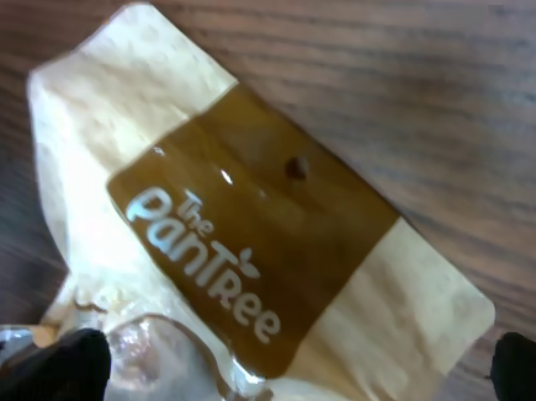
If the gripper were to line up with the bag at column 258, row 256, would it shift left or right?
left
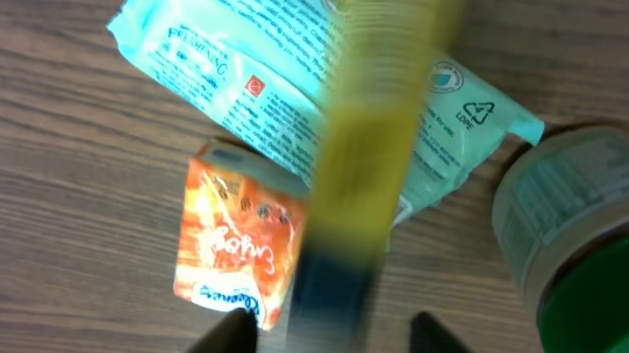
If the gripper were to line up with the teal plastic pouch at column 258, row 88, would it shift left or right?
left
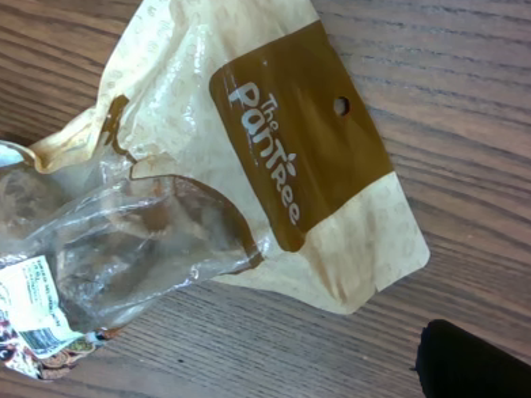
If the gripper were to line up with the white printed label at column 30, row 300, would it shift left or right?
left
